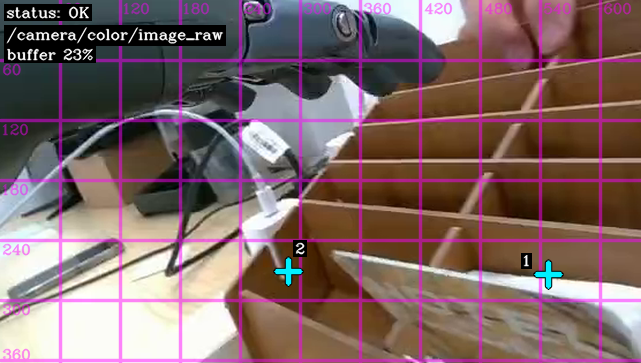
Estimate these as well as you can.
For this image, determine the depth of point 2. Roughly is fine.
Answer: ~24 centimetres
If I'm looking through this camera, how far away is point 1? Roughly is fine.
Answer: ~14 centimetres
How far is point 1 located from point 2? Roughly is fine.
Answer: ~12 centimetres
